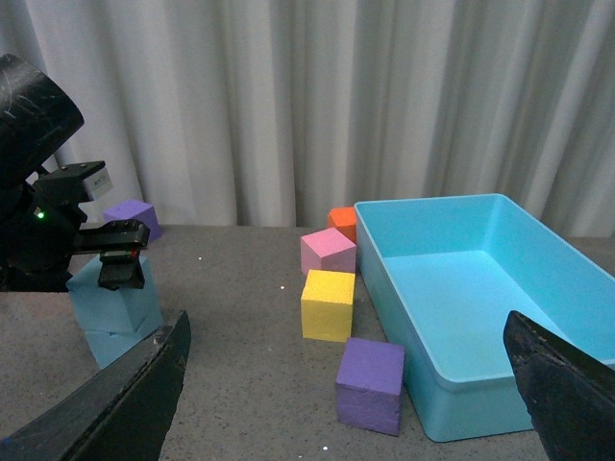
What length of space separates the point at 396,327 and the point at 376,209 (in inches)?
8.49

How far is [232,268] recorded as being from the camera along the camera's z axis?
599 millimetres

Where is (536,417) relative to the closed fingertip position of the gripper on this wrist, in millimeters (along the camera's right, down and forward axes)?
(45, 20, -13)

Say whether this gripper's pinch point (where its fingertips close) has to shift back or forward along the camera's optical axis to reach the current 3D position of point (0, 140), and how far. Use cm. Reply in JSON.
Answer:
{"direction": "forward", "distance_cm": 13.8}

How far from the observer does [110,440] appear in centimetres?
6.6

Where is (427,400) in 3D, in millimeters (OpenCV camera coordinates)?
(106, 148, 339)

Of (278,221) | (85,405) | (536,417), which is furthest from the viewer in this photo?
(278,221)

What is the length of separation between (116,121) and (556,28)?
70.7 cm

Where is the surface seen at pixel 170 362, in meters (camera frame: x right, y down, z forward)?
(-0.031, 0.029, 0.086)

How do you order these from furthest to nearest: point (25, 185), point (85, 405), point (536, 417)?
point (25, 185) > point (536, 417) > point (85, 405)

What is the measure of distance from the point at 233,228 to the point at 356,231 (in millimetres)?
254

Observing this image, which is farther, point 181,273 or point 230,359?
point 181,273

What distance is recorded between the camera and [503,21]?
1.855 ft

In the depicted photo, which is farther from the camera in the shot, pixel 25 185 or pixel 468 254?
pixel 468 254

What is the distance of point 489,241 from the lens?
61.3 cm

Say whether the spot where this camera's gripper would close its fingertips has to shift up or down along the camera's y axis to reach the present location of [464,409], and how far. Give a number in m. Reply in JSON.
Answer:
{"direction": "down", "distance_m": 0.124}

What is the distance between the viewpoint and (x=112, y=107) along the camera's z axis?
0.612 m

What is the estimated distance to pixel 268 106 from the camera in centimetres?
61.1

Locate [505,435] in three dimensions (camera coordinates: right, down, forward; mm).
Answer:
(186, 188, 356)

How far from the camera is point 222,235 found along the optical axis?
0.684 m

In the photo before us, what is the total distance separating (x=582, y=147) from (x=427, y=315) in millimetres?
434

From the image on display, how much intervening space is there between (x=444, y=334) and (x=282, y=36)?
0.475m

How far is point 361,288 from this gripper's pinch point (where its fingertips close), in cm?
45.7

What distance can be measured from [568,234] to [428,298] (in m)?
0.380

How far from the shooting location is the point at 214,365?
0.434 metres

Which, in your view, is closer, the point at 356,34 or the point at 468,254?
the point at 356,34

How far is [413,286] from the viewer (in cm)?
55.0
